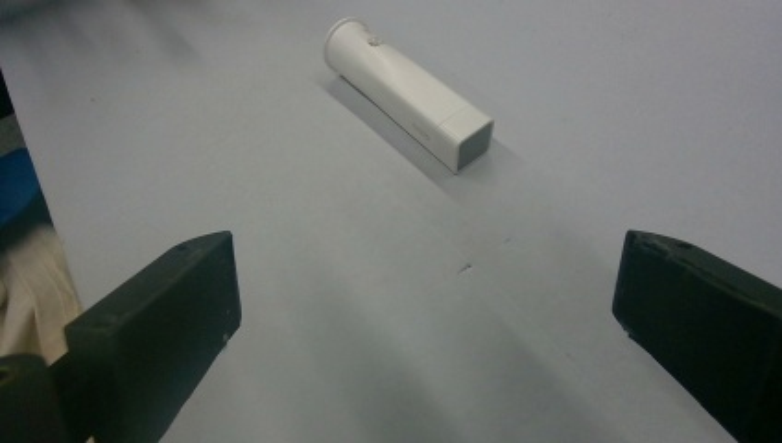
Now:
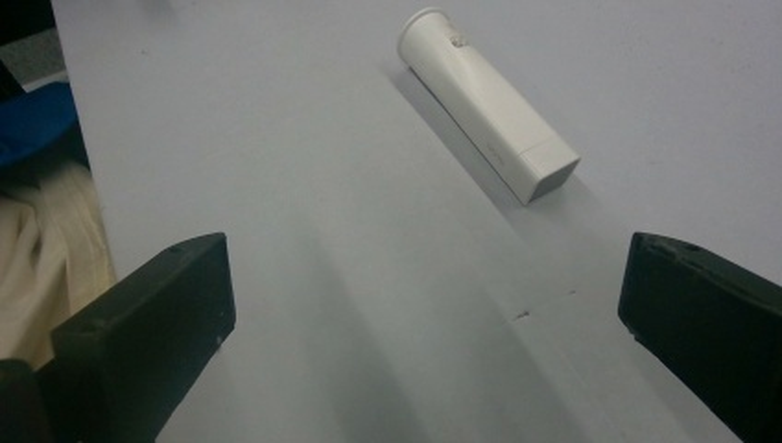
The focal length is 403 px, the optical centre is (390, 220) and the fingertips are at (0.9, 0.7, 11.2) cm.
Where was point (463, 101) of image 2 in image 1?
[386, 91]
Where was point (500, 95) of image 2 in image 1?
[416, 79]
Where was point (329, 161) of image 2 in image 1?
[275, 166]
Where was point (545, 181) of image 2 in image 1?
[465, 145]
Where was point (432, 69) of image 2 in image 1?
[356, 69]
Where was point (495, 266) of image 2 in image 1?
[435, 230]
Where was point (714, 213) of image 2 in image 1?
[624, 153]
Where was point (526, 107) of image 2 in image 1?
[440, 86]
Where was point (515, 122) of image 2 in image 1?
[431, 99]
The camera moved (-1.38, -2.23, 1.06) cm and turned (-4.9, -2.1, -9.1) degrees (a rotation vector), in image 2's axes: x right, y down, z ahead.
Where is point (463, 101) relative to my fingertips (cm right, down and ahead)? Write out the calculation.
In image 1: (386, 91)
Lens distortion: small
With the camera's turn undone = (386, 91) rotated by (4.9, 2.1, 9.1) degrees = (425, 54)
Disparity in y = 54 - 101 = -47 px
Pixels from centre = 54 - 220 = -166 px
Depth = (focal length · move down - pixels from centre · move ahead) / disparity = (403 · (-2.23) - (-166) · 1.06) / (-47) = (-898.69 - (-175.96)) / (-47) = -722.73 / (-47) = 15.4 cm
Right of the camera = (x - centre x) · depth / focal length = (463 - 390) · 15.4 / 403 = 2.8 cm
Down from the camera = (y - centre y) · depth / focal length = (101 - 220) · 15.4 / 403 = -4.5 cm
Offset = (right, down, depth) - fingertips = (2.8, -4.5, 15.4) - (0.9, 0.7, 11.2) = (1.9, -5.2, 4.2) cm
Is that point where the fingertips would close? no
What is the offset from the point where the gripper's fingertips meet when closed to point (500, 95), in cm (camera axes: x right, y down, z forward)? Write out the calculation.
In image 1: (416, 79)
Lens distortion: small
With the camera's turn undone = (416, 79) rotated by (4.9, 2.1, 9.1) degrees = (458, 46)
Disparity in y = 46 - 95 = -49 px
Pixels from centre = 46 - 220 = -174 px
Depth = (focal length · move down - pixels from centre · move ahead) / disparity = (403 · (-2.23) - (-174) · 1.06) / (-49) = (-898.69 - (-184.44)) / (-49) = -714.25 / (-49) = 14.6 cm
Right of the camera = (x - centre x) · depth / focal length = (500 - 390) · 14.6 / 403 = 4.0 cm
Down from the camera = (y - centre y) · depth / focal length = (95 - 220) · 14.6 / 403 = -4.5 cm
Offset = (right, down, depth) - fingertips = (4.0, -4.5, 14.6) - (0.9, 0.7, 11.2) = (3.1, -5.2, 3.4) cm
Is that point where the fingertips would close? no
